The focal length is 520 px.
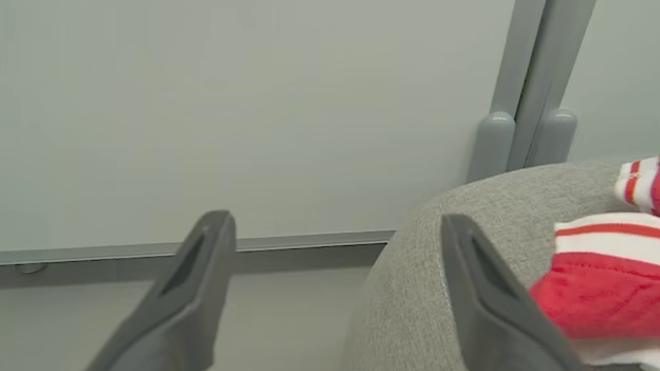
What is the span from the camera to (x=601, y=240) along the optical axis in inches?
6.57

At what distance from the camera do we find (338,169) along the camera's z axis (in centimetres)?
56.8

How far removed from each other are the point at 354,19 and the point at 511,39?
15.7 cm

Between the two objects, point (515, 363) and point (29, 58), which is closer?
point (515, 363)

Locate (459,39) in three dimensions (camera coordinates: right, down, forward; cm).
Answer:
(12.4, -13.9, 49.7)

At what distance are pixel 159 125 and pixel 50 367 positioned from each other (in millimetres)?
293

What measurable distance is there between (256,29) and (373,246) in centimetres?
35.9

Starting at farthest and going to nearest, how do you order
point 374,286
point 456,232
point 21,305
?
point 21,305, point 374,286, point 456,232

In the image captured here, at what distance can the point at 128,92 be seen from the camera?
48.7 cm

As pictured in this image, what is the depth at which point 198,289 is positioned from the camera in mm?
86

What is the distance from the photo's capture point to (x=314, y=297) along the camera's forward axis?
640 mm

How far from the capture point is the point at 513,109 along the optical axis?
55.1cm

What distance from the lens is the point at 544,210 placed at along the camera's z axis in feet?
0.82

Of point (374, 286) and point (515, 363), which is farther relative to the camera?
point (374, 286)

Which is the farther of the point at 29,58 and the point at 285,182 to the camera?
the point at 285,182

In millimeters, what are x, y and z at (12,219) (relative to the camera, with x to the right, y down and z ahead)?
(-348, 38, 556)

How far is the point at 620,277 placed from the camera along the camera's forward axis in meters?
0.16

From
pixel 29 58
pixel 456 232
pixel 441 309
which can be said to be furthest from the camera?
pixel 29 58

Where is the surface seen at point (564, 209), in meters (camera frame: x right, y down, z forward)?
(0.111, 0.012, 0.246)

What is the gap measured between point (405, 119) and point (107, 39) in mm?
297

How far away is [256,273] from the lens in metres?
0.67

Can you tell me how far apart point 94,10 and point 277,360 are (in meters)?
0.39

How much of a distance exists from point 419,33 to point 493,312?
0.44 meters
